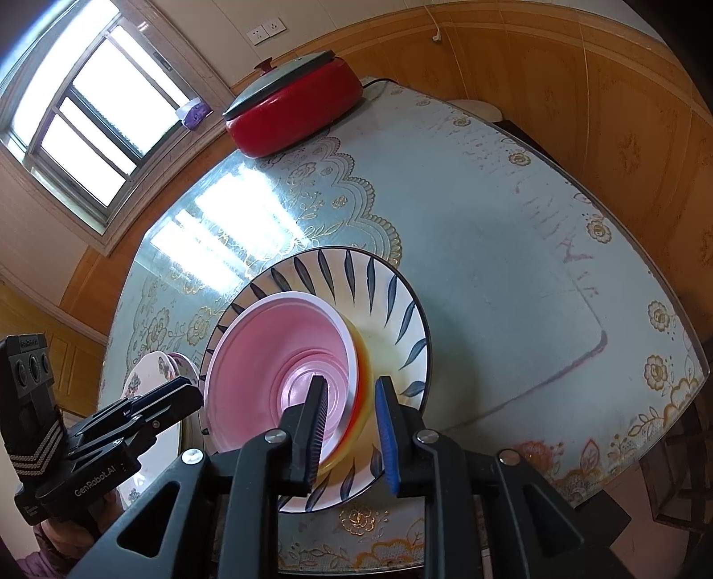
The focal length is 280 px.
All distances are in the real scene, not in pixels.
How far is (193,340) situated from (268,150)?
0.403m

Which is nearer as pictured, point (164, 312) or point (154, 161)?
point (164, 312)

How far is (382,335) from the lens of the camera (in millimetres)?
174

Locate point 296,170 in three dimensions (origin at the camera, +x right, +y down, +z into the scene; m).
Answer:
(-0.093, -0.235, 0.415)

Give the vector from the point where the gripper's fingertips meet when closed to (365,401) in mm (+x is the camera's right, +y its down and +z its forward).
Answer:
(6, 8, -1)

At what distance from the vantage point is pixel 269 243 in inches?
13.34

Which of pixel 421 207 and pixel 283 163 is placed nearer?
pixel 421 207

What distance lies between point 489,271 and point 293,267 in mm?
155

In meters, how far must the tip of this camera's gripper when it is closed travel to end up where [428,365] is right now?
0.038

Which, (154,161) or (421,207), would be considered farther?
(154,161)

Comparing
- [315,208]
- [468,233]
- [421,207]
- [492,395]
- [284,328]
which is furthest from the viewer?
[315,208]

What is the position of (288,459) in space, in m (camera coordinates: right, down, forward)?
(-0.018, 0.043, 0.070)

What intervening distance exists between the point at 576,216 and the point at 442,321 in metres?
0.166

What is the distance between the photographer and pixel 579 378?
5.15 inches

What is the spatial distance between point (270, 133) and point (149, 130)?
1296 millimetres

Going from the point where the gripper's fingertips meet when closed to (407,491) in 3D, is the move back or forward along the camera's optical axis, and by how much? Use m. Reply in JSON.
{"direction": "back", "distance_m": 0.067}

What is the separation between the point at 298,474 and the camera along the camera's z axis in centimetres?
6.5

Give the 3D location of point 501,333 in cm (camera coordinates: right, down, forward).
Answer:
(10.5, 1.6, 17.1)

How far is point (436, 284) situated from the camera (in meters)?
0.211

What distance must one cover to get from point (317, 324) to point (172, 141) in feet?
5.271

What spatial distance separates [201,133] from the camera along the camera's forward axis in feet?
3.432

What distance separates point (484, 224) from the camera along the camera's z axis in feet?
0.709

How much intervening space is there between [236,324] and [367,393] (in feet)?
0.341

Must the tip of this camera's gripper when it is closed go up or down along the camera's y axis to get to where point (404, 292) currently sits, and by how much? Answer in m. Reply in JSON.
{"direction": "up", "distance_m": 0.046}

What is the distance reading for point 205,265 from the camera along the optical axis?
0.403 meters

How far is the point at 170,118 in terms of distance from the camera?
0.970m

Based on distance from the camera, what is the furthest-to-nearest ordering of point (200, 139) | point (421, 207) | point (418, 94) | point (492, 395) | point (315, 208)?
point (200, 139)
point (418, 94)
point (315, 208)
point (421, 207)
point (492, 395)
